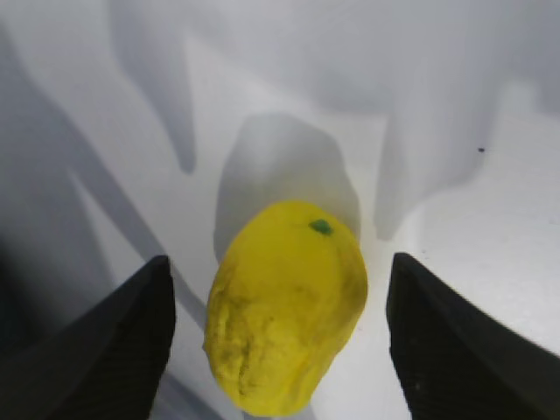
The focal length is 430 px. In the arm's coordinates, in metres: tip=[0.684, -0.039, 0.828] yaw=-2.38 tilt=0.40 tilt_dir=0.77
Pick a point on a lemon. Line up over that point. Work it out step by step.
Lemon: at (285, 307)
Spot straight below the gripper: (277, 283)
Offset right in the image: about 0.004 m
Offset up in the image: about -0.004 m
Image right, in the arm's axes = (cos(yaw), sin(yaw)) = (cos(-2.38), sin(-2.38)) = (-0.724, -0.690)
Image up, in the arm's axes = (-sin(yaw), cos(yaw)) = (0.690, -0.724)
Move = offset right * image right + offset up * image up = 0.004 * (-0.724, -0.690) + (-0.004) * (0.690, -0.724) = (-0.006, 0.000) m
New position = tip + move = (0.684, -0.039) + (-0.006, 0.000) = (0.678, -0.039) m
Distance to move = sqrt((-0.006)^2 + 0.000^2) = 0.006 m
Lined up before the move (within 0.02 m)? 0.006 < 0.02, so yes
